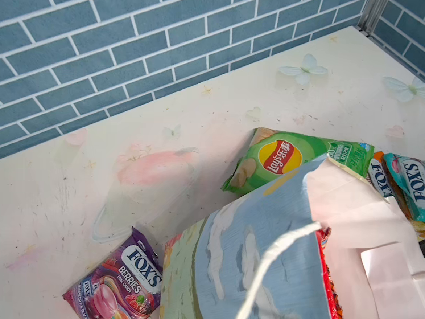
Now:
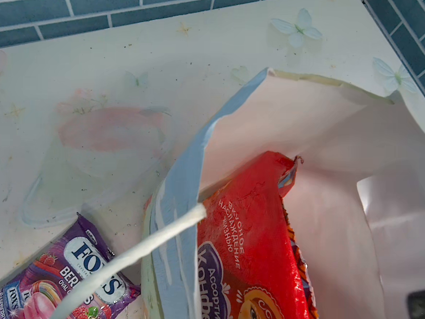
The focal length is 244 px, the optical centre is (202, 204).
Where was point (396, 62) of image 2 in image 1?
[408, 77]
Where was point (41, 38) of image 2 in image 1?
[108, 116]
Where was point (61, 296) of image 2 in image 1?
[119, 287]
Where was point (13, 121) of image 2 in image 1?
[90, 171]
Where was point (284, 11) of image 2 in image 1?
[289, 59]
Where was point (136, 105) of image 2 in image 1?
[172, 149]
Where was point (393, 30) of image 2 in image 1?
[404, 50]
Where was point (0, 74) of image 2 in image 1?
[83, 143]
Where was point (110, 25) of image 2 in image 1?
[154, 98]
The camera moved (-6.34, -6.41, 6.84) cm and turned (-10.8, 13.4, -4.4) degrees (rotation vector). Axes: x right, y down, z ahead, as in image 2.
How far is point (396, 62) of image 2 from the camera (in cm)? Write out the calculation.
Match in image 1: (408, 77)
Lens distortion: small, but non-square pixels can throw off triangulation
Depth by eye ~ 54.9 cm
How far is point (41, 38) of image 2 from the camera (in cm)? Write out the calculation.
Match in image 1: (108, 116)
Lens distortion: small, but non-square pixels can throw off triangulation
Depth by eye ~ 43.2 cm
